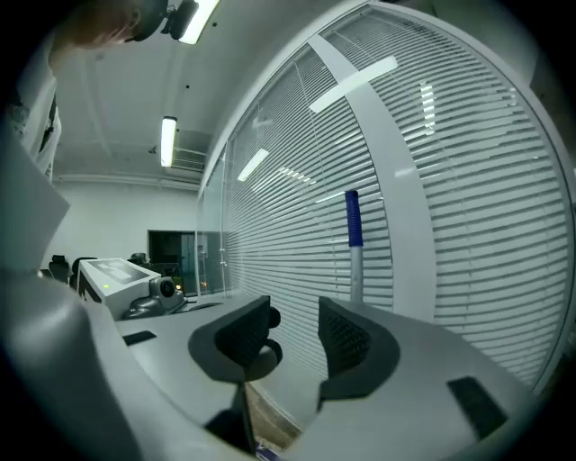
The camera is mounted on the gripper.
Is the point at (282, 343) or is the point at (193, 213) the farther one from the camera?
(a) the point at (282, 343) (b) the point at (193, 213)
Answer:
(b) the point at (193, 213)
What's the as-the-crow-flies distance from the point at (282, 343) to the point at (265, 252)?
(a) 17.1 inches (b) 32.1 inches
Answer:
(a) 17.1 inches
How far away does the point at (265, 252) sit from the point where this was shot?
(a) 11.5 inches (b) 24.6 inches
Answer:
(b) 24.6 inches
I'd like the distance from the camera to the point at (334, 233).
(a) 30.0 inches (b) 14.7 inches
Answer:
(b) 14.7 inches
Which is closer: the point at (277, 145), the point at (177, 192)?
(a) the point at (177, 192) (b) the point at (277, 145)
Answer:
(b) the point at (277, 145)
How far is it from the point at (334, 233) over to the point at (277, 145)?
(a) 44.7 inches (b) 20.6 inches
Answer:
(b) 20.6 inches
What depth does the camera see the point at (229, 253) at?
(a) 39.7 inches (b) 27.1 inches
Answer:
(a) 39.7 inches
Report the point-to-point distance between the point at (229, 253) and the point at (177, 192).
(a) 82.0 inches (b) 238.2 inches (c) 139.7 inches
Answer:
(c) 139.7 inches
